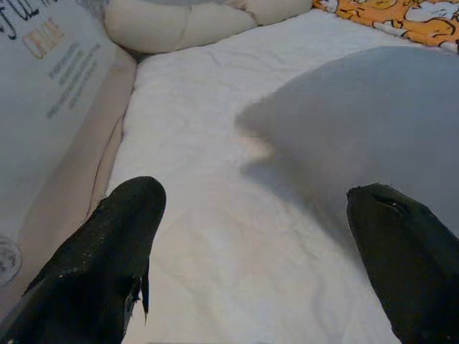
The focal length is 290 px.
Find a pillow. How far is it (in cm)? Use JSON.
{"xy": [144, 26], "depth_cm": 91.4}
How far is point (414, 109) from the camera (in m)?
0.258
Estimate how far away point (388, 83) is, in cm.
28.8
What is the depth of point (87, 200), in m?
0.453
